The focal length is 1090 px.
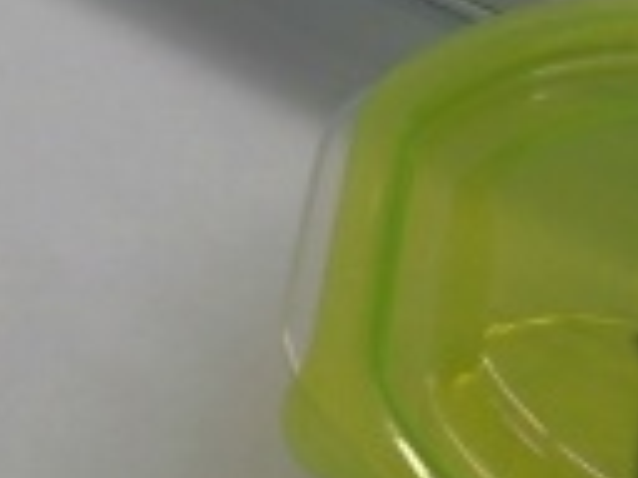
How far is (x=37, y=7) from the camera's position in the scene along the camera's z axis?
0.255m

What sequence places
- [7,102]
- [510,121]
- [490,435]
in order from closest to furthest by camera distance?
[510,121] → [490,435] → [7,102]

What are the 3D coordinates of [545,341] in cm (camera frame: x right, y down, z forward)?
(4.0, 1.9, 20.7)

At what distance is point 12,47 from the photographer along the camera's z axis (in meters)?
0.246

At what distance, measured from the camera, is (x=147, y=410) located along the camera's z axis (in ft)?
0.639

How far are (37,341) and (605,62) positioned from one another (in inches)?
4.35

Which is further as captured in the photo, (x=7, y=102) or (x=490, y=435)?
(x=7, y=102)

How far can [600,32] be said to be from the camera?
0.545 feet

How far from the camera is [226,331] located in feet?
0.674

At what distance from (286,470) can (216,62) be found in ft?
0.327

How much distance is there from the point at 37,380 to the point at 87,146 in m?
0.057

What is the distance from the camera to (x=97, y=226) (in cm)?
21.8

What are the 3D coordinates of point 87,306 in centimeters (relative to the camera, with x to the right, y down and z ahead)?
(-4.5, 1.3, 20.7)

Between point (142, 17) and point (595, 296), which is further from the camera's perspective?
point (142, 17)

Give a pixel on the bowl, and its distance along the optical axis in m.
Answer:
(525, 351), 0.206 m

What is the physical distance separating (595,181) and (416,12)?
0.205 feet

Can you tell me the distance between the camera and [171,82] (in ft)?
0.794

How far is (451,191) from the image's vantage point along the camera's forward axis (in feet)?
0.532
